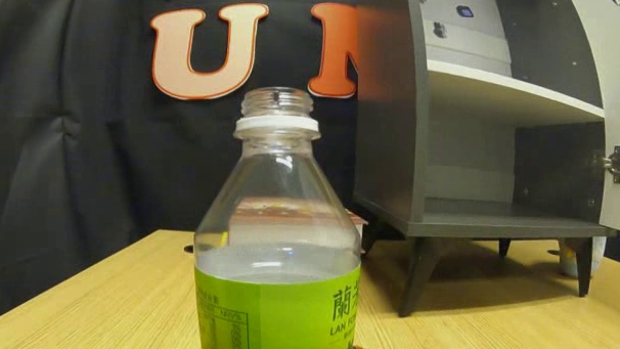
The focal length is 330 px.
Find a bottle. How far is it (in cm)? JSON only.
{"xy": [277, 299], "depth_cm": 9.3}
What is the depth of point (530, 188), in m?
0.51
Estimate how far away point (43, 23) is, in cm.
55.6
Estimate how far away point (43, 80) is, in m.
0.60
